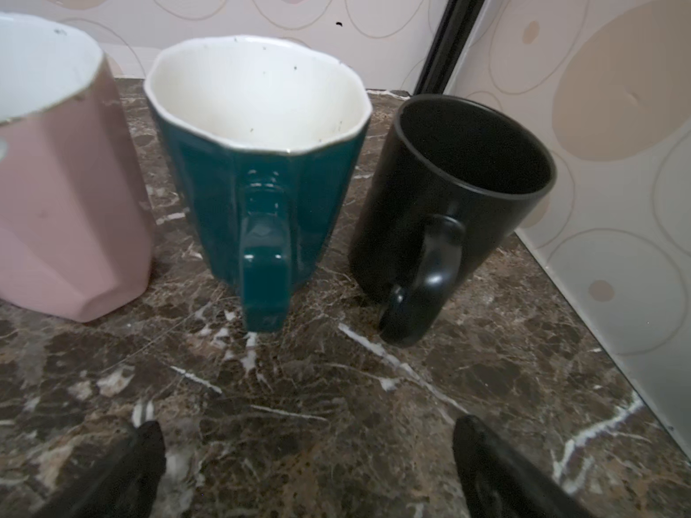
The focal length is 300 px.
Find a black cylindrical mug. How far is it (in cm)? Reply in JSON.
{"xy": [452, 207], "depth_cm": 12.8}
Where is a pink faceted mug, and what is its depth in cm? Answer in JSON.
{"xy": [23, 207], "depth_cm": 10.3}
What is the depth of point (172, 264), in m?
0.20
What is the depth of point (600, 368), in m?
0.19
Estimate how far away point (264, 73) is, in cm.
13.6
